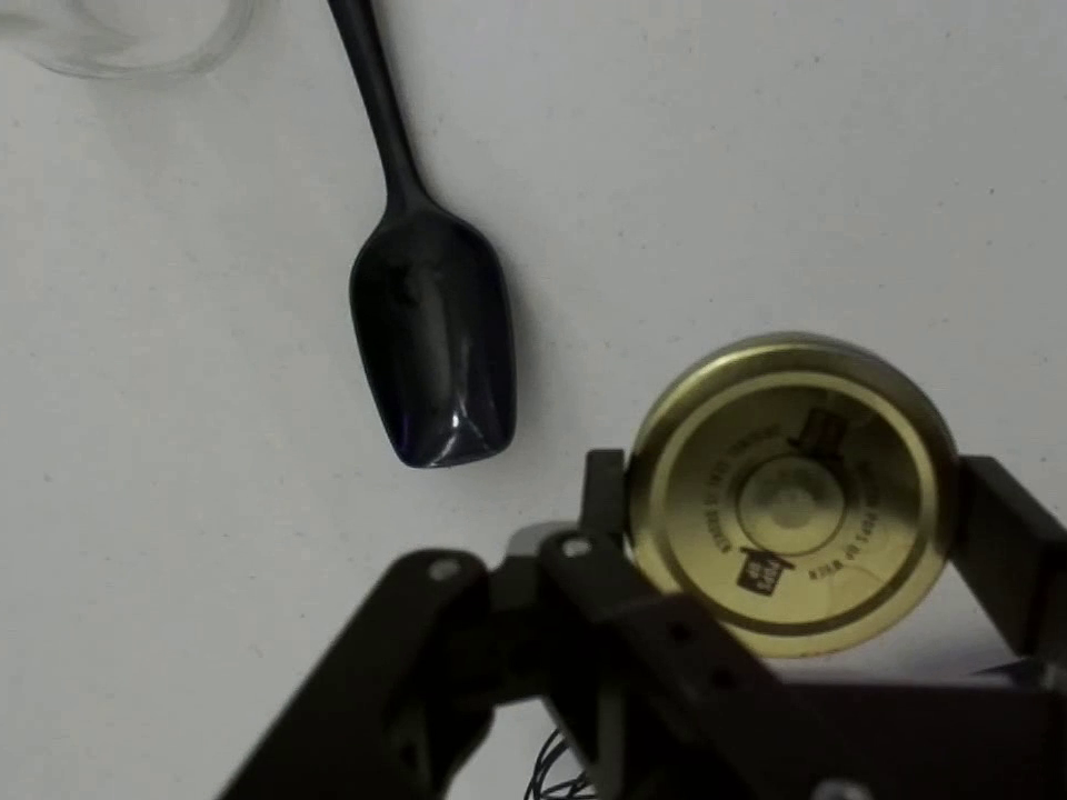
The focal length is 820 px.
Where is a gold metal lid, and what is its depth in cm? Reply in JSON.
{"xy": [794, 465], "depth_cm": 15.4}
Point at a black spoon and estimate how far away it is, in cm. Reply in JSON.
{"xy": [428, 279], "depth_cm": 26.5}
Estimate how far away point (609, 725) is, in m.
0.102
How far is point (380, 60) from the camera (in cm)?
26.2
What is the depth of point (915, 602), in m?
0.159
